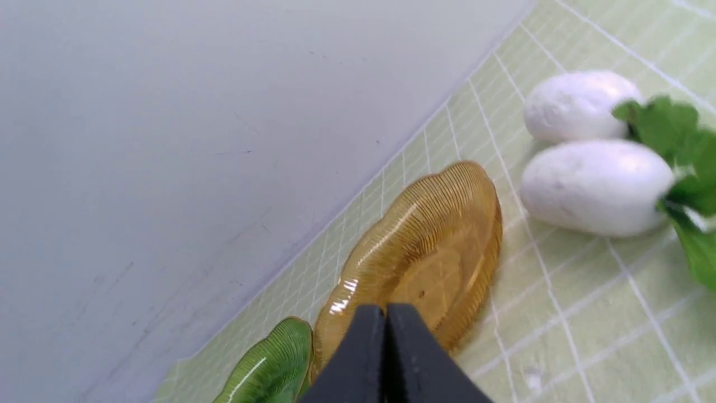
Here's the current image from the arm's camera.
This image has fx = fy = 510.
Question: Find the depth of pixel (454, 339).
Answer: 14.6 in

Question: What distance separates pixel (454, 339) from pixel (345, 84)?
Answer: 19.3 in

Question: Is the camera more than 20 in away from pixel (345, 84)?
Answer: yes

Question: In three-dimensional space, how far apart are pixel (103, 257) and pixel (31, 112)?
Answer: 11.3 in

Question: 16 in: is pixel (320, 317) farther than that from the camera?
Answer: yes

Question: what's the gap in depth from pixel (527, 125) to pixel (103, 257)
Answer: 19.3 in

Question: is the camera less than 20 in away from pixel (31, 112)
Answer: no

